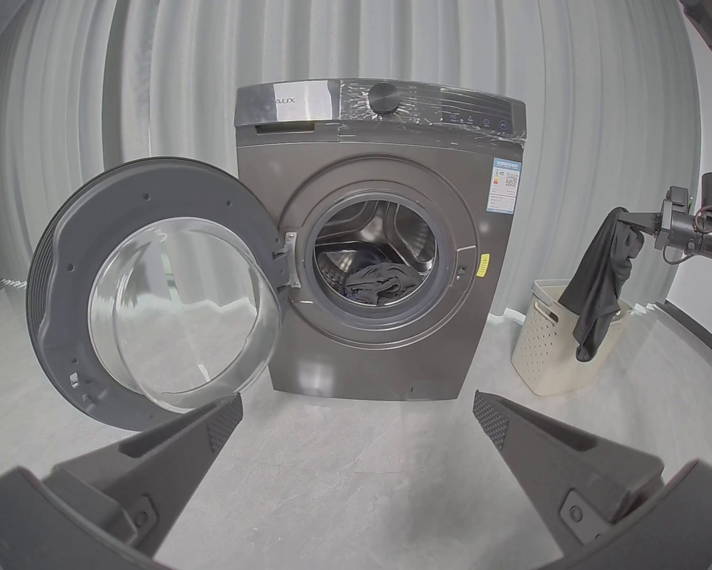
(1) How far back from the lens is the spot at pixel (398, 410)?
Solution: about 73 centimeters
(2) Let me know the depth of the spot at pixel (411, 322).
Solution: about 60 centimeters
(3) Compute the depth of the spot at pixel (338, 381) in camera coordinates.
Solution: about 70 centimeters
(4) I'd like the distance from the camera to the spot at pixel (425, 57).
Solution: about 71 centimeters
